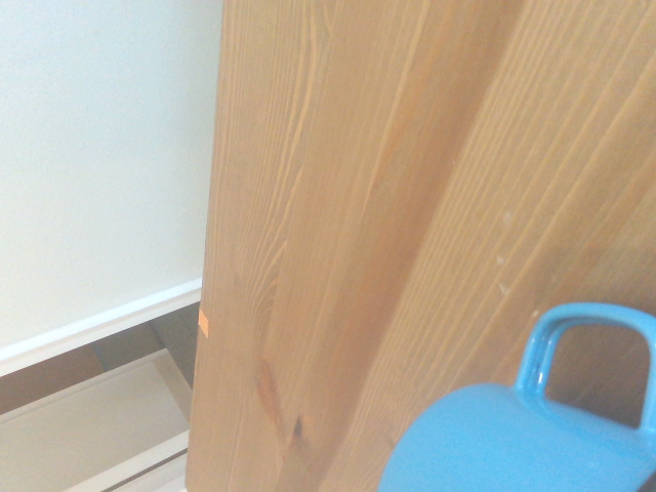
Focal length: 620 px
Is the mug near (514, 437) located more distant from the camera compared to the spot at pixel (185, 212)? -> No.
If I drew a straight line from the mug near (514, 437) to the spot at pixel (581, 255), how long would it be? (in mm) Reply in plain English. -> The distance separating the mug near (514, 437) and the spot at pixel (581, 255) is roughly 63 mm.
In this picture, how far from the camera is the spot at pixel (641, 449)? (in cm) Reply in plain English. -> Measured from the camera, the spot at pixel (641, 449) is 15.2 cm away.
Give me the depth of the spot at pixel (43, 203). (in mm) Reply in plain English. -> From where the picture was taken, the spot at pixel (43, 203) is about 694 mm away.
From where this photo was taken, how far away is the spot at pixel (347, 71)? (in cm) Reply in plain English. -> In camera coordinates, the spot at pixel (347, 71) has a depth of 26.2 cm.
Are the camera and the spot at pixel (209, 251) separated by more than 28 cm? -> Yes.
